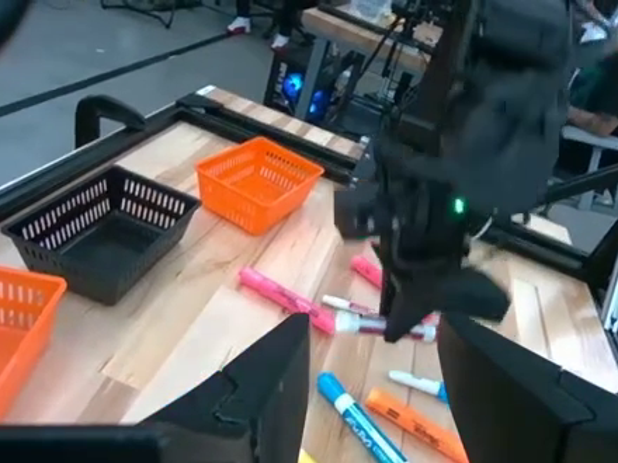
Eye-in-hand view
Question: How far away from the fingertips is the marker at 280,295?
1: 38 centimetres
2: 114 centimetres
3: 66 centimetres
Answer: 1

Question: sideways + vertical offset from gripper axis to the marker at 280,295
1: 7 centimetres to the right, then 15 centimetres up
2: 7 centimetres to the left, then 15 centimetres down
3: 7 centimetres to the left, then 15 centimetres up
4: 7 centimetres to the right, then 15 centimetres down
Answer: 2

